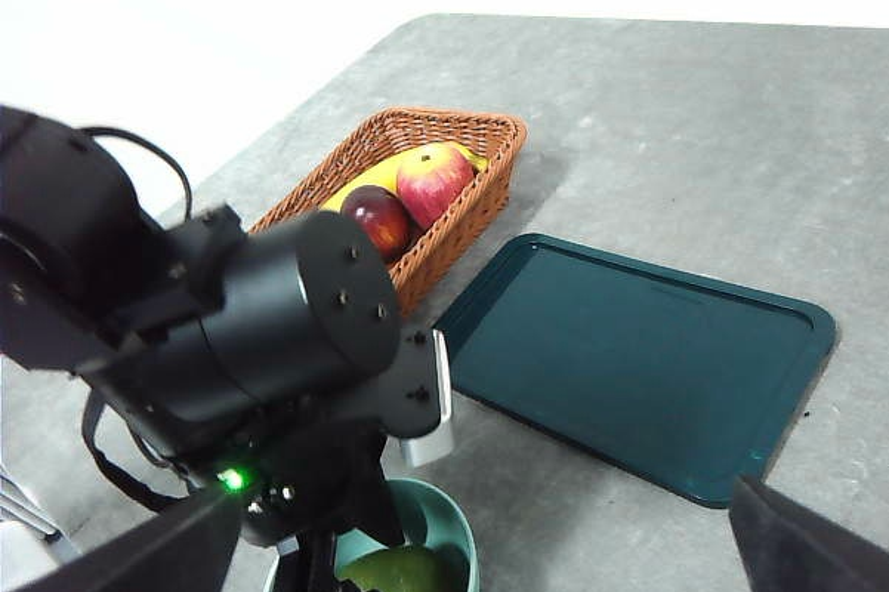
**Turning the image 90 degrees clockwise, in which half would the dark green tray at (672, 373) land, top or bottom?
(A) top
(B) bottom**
(B)

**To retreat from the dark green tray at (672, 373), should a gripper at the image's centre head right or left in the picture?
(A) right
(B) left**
(B)

